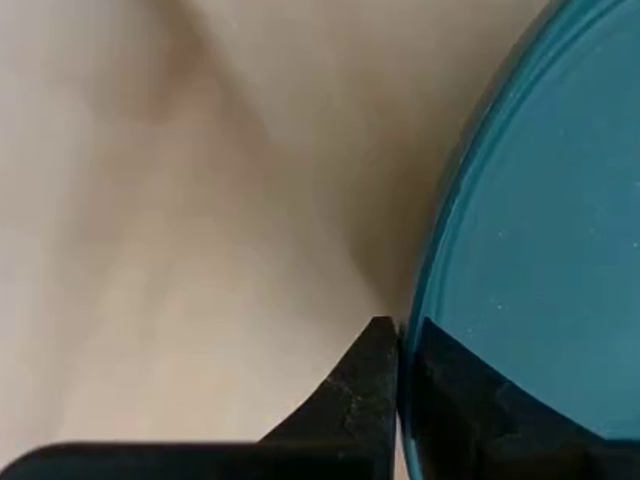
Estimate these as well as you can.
the depth at the spot at (468, 70) in cm? Number only. Answer: 12.1
the depth at the spot at (281, 417) in cm? Number only. Answer: 17.8
the depth at the spot at (14, 145) in cm? Number only. Answer: 13.1
the depth at the spot at (259, 297) in cm? Number only. Answer: 16.3
the depth at the spot at (116, 108) in cm? Number only. Answer: 13.6
the depth at the spot at (167, 256) in cm? Number only. Answer: 15.0
